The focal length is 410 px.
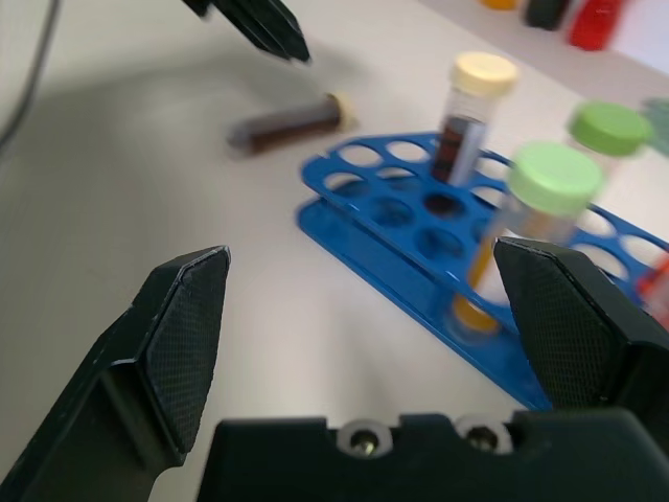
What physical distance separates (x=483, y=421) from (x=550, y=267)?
0.04 metres

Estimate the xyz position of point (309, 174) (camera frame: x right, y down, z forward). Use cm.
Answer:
(-1.2, -4.7, 25.7)

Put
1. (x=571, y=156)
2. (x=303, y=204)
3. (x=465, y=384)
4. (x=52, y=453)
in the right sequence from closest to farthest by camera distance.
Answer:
(x=52, y=453), (x=571, y=156), (x=465, y=384), (x=303, y=204)

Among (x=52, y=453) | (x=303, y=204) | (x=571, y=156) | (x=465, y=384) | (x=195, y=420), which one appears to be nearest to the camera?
(x=52, y=453)

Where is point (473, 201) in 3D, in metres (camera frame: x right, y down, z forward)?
(0.089, -0.030, 0.256)

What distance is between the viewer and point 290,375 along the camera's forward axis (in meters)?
0.21

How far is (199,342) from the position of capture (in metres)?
0.08

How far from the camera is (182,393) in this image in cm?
7.1

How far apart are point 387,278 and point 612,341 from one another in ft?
0.59

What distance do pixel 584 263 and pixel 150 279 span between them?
0.267ft

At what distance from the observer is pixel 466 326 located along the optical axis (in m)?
0.22

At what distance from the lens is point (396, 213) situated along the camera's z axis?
0.798 feet

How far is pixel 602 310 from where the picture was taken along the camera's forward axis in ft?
0.21

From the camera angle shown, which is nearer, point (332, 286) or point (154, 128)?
point (332, 286)

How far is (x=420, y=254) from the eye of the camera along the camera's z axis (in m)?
0.22

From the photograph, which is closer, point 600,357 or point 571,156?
point 600,357

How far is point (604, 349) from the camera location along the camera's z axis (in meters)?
0.06

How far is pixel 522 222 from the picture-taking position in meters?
0.17

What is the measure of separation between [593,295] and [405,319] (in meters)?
0.18

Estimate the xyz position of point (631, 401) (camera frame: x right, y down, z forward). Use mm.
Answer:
(46, 23, 61)

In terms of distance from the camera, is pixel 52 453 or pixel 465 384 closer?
pixel 52 453

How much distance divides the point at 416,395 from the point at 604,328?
160mm

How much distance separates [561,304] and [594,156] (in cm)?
15.8
